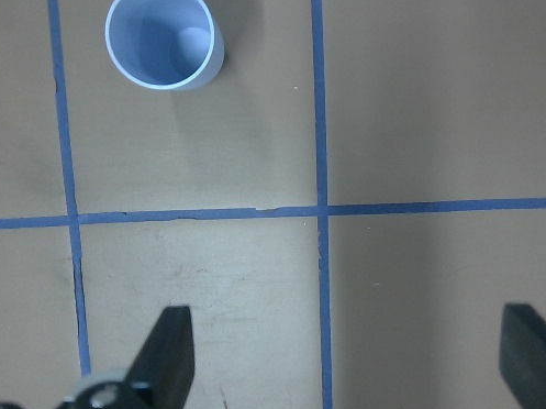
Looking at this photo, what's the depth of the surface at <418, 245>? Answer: About 49.0 centimetres
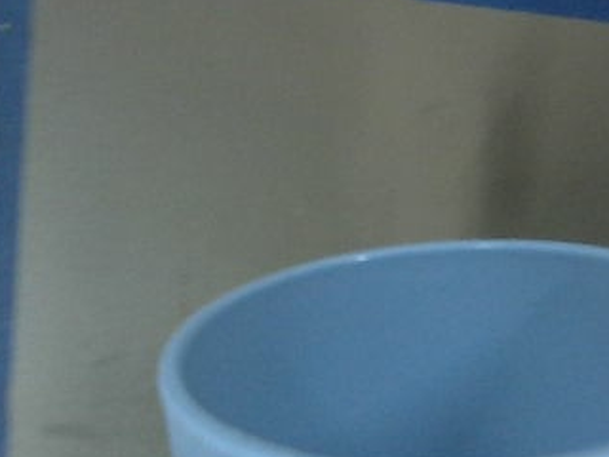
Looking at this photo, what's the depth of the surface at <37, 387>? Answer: About 22.1 centimetres
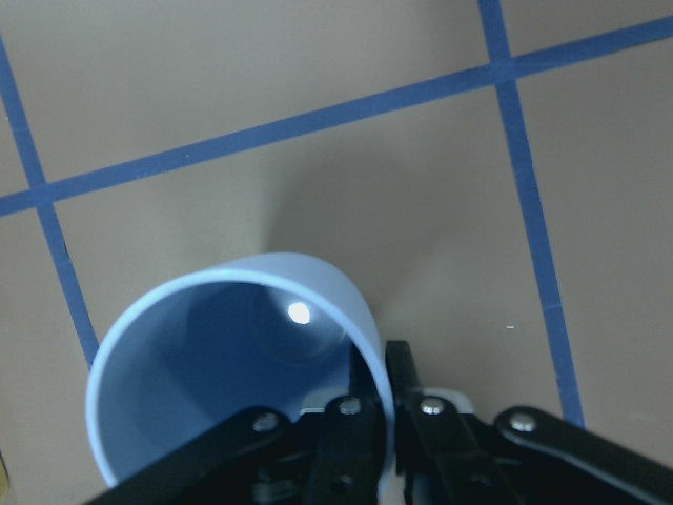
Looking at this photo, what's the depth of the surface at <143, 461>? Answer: About 15.3 centimetres
